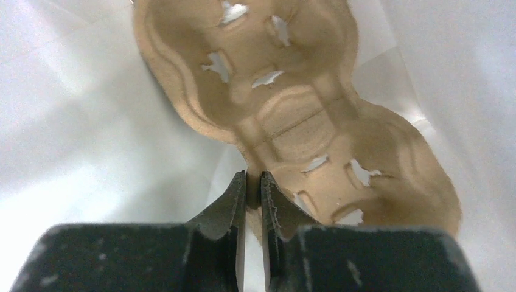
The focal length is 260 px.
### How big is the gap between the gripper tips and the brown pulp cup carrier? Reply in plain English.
approx 0.067 meters

